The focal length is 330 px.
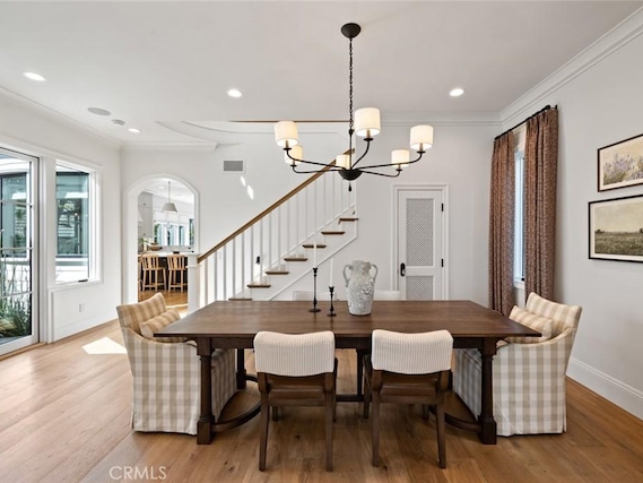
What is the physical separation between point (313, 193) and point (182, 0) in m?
2.96

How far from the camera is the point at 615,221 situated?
2.59m

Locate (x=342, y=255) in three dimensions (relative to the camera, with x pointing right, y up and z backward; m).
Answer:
(0.30, -0.19, -4.51)

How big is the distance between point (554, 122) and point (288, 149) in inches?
107

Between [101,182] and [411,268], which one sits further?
[101,182]

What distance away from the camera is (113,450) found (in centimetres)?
217

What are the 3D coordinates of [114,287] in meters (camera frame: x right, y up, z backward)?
(-3.38, -0.76, -5.55)

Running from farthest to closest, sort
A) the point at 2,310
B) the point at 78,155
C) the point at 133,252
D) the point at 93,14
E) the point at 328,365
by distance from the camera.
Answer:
the point at 133,252 > the point at 78,155 > the point at 2,310 > the point at 93,14 > the point at 328,365

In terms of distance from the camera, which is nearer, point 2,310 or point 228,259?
point 2,310

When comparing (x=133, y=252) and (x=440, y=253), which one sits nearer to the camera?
(x=440, y=253)

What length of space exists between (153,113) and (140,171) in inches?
68.8

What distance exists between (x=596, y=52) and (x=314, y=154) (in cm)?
405

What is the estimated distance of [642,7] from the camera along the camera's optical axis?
2.26 metres

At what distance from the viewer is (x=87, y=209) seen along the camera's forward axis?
16.8 feet

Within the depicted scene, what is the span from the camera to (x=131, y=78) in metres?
3.38

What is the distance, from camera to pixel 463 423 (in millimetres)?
2245

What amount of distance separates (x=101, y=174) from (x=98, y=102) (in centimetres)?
159

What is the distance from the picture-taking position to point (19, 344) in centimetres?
408

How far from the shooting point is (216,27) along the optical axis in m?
2.55

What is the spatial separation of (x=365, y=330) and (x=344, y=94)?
269 cm

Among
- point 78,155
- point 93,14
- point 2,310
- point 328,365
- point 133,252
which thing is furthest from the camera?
point 133,252

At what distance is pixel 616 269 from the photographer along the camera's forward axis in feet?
8.57

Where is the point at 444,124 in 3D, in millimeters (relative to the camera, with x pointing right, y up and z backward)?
(1642, 1544, -4341)
